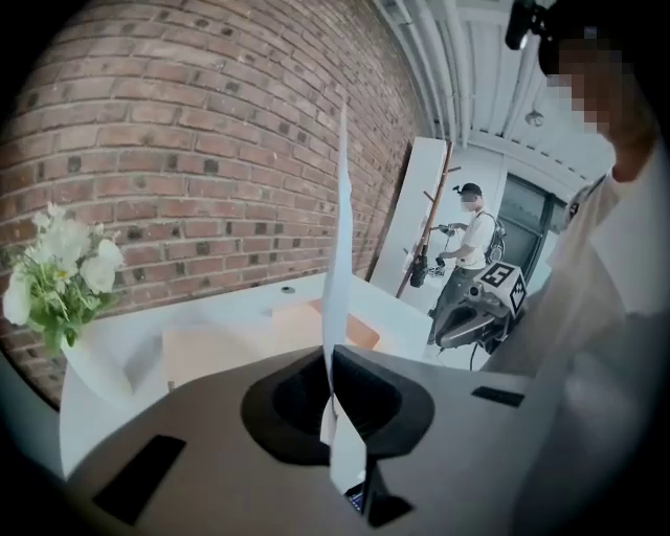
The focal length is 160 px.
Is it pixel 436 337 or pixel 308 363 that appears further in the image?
pixel 436 337

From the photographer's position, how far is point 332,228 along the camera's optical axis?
83.3cm

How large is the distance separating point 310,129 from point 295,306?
0.64 meters

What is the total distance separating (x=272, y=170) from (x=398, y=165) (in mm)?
1147

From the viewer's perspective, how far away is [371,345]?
16.76 inches

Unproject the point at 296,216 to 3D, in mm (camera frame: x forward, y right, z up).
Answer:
(619, -146, 209)

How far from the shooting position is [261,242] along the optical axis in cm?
54.3

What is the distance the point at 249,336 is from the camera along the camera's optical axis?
14.53 inches

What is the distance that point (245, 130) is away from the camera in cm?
33.3

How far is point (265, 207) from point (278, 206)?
55 mm

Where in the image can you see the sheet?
(337, 252)

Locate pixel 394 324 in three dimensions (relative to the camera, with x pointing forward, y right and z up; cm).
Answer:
(59.7, 24.9, -23.0)

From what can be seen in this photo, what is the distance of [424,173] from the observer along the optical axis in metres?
1.07

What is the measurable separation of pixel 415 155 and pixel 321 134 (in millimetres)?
1013

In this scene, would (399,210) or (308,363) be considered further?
(399,210)

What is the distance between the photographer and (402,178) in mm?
1307

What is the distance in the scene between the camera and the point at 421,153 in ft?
3.45

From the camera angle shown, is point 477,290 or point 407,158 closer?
point 477,290
